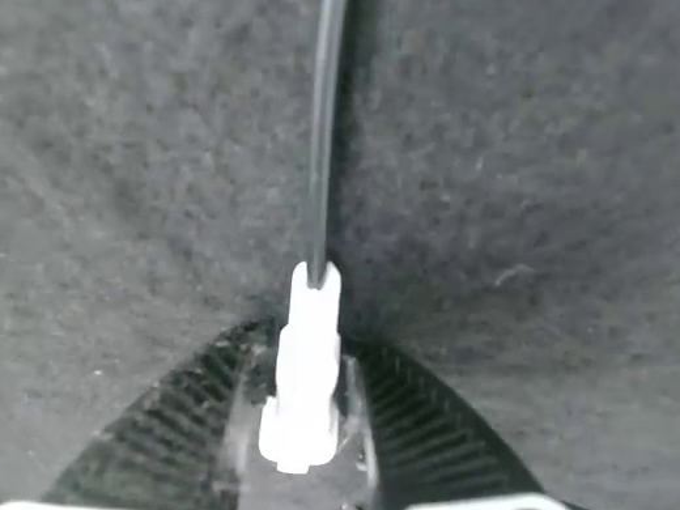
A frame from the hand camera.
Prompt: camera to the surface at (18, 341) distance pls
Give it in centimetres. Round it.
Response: Depth: 14 centimetres.

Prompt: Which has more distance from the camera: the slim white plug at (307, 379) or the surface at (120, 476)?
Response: The farther one is the slim white plug at (307, 379).

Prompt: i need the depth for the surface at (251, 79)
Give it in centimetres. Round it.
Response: The depth is 8 centimetres.

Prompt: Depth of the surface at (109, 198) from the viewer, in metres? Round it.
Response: Looks like 0.10 metres.

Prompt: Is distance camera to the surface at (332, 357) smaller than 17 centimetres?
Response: Yes.

